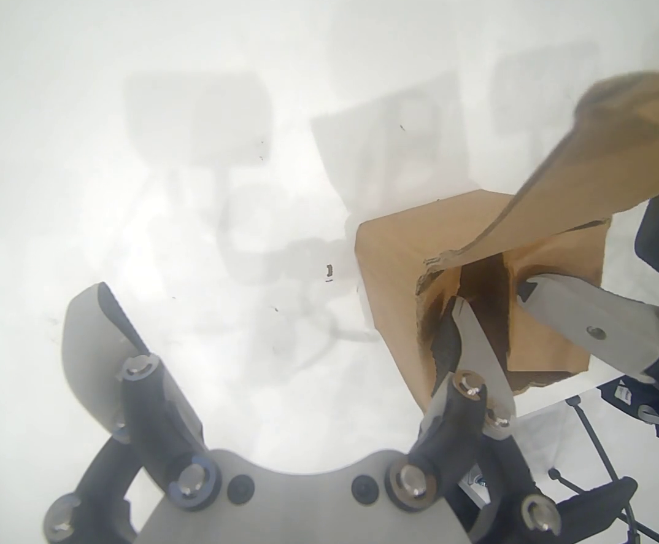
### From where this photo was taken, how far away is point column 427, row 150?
about 6.8 in

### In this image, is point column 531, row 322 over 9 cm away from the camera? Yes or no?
yes

